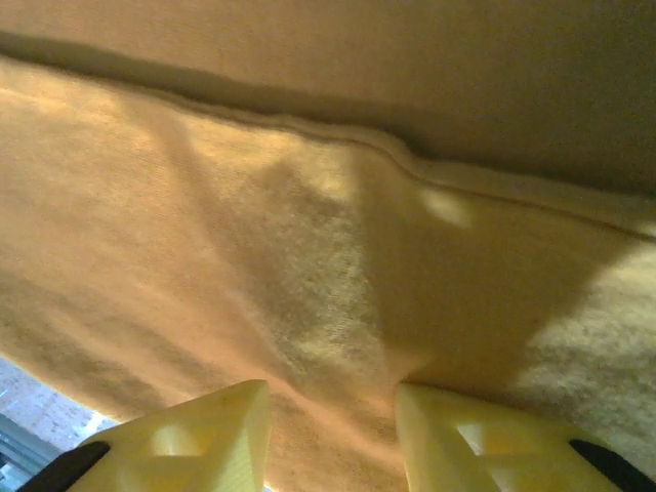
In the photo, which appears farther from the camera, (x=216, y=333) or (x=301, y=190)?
(x=216, y=333)

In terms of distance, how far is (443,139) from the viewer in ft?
0.198

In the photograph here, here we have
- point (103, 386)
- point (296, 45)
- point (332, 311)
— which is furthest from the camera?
point (103, 386)

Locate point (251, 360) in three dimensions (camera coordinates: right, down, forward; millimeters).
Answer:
(-20, 29, 105)

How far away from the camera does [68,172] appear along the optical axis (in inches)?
3.96

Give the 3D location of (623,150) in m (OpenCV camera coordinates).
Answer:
(0.038, -0.013, 0.051)

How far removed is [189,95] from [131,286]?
0.203 feet

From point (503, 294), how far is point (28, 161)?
0.119m

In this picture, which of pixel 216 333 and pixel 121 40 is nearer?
pixel 121 40

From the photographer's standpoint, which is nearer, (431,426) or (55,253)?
(431,426)

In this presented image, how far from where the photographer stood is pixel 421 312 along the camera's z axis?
0.076m

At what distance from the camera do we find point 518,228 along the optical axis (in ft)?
0.200

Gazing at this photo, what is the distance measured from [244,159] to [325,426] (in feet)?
0.237

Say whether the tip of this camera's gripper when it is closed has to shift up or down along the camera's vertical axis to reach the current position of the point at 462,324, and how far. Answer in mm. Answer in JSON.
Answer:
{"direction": "up", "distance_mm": 21}

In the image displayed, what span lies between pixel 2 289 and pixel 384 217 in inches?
6.13

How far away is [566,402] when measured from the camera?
0.072m

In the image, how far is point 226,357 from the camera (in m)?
0.110

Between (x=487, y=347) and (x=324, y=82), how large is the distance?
0.055 m

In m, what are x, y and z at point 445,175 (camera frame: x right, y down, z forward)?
(0.018, -0.011, 0.062)

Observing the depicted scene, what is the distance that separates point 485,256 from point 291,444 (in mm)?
83

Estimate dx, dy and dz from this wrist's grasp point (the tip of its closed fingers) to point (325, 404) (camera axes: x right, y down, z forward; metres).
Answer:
(-0.002, 0.003, 0.005)

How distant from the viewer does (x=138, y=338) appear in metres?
0.127

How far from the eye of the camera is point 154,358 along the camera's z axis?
12.8cm

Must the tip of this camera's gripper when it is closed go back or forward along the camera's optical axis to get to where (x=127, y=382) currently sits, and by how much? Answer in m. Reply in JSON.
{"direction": "forward", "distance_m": 0.049}

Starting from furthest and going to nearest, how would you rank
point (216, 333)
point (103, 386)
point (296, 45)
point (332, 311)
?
1. point (103, 386)
2. point (216, 333)
3. point (332, 311)
4. point (296, 45)

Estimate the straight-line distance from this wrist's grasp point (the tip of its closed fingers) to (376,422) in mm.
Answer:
12

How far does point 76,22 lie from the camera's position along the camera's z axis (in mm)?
78
